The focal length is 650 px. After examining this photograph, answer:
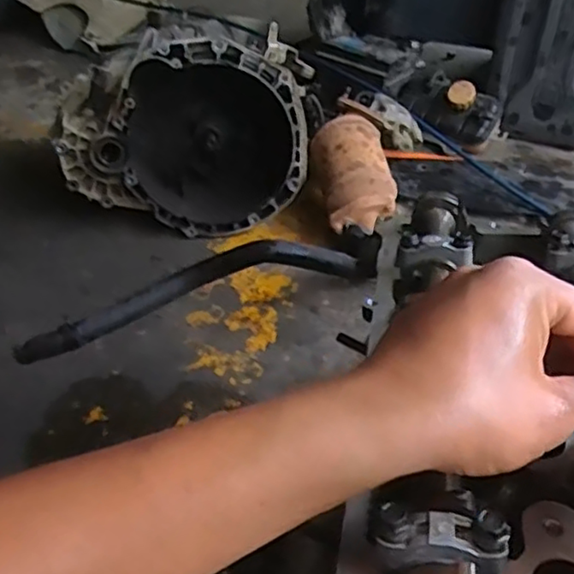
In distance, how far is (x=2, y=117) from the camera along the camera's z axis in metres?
1.535

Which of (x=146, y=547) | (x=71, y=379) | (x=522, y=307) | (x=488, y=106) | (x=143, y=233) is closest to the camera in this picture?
(x=146, y=547)

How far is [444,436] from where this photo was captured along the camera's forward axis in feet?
0.775

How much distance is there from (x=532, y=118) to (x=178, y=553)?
149.8cm

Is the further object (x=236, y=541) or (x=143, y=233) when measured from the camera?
(x=143, y=233)

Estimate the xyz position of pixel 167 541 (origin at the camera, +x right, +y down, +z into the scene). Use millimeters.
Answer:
(-42, 90, 230)

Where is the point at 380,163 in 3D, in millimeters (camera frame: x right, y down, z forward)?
(171, -226, 1190)

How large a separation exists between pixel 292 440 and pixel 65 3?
1.881m

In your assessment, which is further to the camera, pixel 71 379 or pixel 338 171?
pixel 338 171

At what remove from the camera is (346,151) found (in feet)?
3.919

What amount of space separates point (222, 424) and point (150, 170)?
97.4 cm

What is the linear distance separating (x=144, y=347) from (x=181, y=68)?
0.465m

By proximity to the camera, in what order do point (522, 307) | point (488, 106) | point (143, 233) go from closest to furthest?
1. point (522, 307)
2. point (143, 233)
3. point (488, 106)

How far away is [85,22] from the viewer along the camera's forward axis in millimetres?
1822

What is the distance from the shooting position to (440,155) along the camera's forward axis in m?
1.432

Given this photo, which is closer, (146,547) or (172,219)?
(146,547)

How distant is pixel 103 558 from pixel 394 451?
108 millimetres

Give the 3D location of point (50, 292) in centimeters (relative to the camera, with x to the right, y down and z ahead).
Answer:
(-42.0, 1.1, 115.2)

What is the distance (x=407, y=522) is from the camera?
25.4cm

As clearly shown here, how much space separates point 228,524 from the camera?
0.768ft

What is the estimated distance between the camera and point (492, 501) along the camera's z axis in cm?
30.9

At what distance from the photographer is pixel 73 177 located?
1.146 metres

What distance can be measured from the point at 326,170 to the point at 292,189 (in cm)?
7.2
